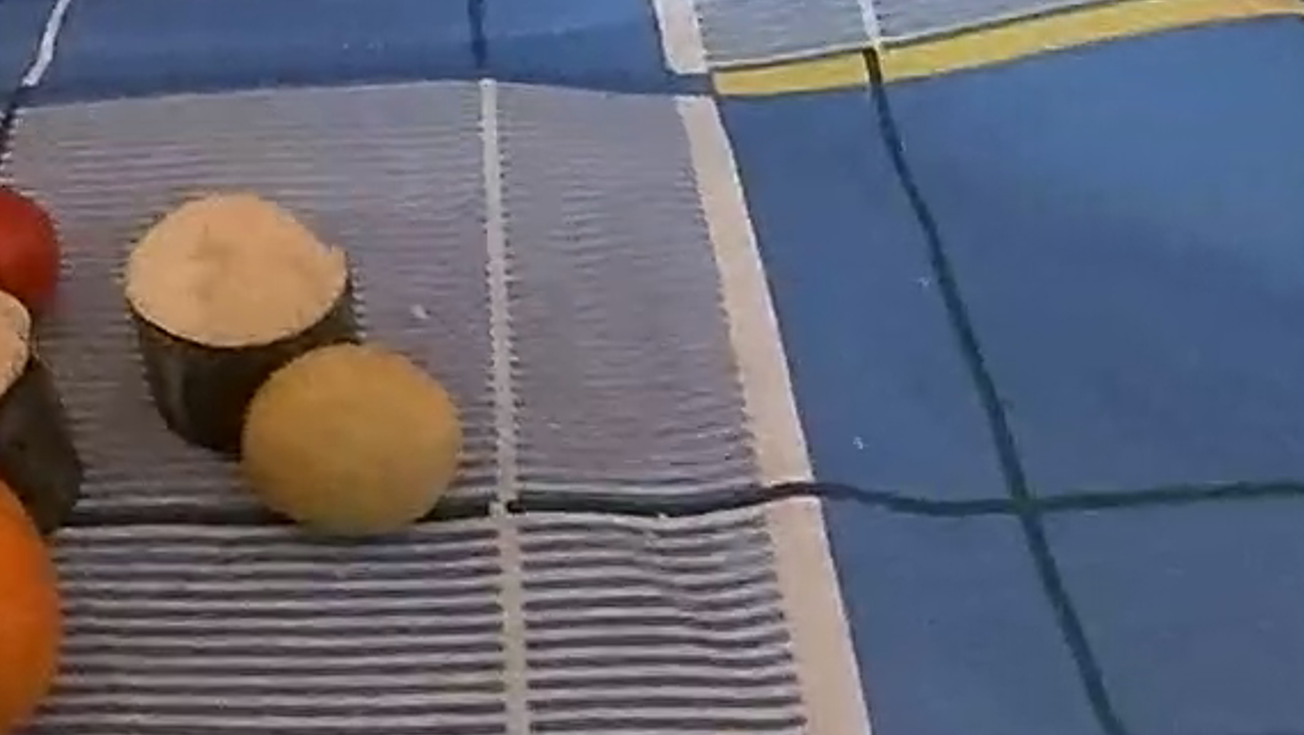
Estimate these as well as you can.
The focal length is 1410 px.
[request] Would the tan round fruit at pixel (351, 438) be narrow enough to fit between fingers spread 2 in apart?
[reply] yep
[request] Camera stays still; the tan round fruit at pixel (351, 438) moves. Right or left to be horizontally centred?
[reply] right
